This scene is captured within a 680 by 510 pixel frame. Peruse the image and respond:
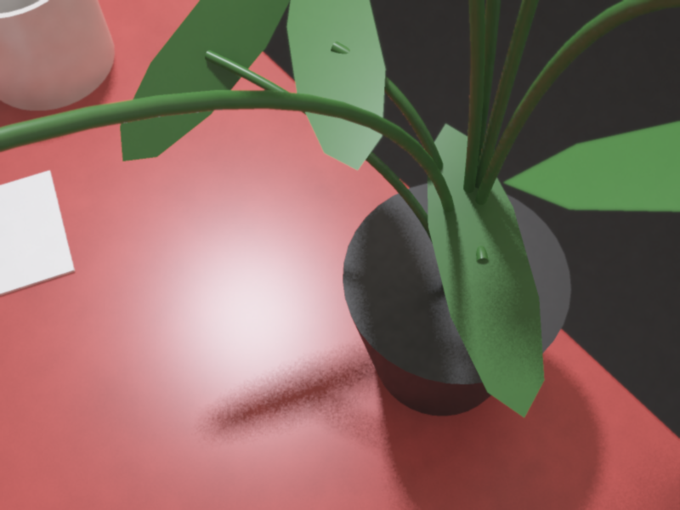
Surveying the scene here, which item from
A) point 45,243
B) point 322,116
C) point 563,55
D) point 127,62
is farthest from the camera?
point 127,62

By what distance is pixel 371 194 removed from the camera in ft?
1.519

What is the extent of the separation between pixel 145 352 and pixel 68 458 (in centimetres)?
6.2

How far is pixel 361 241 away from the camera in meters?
0.351

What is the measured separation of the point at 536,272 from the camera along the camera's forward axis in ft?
1.123

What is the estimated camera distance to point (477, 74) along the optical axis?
0.228m

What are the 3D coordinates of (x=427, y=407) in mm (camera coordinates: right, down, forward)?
(40, 71, 383)

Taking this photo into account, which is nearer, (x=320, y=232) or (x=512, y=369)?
(x=512, y=369)

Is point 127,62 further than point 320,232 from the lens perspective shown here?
Yes

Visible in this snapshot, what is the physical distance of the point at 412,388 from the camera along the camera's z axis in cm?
35.0

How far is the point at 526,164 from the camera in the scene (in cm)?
153.5

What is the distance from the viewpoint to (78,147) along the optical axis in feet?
1.585

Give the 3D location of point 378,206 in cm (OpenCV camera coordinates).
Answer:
(1.7, -2.1, 35.9)

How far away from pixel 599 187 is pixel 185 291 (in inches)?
13.58

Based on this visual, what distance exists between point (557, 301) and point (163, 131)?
17.0cm

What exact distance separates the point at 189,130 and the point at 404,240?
101 millimetres

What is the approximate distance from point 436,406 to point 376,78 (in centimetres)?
17.3

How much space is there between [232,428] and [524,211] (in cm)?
17.3

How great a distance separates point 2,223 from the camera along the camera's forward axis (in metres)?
0.457

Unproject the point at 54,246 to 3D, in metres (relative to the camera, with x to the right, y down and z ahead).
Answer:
(-0.155, -0.004, 0.449)

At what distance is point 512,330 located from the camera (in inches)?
10.46

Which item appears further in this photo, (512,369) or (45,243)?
(45,243)

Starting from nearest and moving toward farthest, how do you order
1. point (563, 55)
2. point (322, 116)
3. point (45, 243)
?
point (563, 55) < point (322, 116) < point (45, 243)
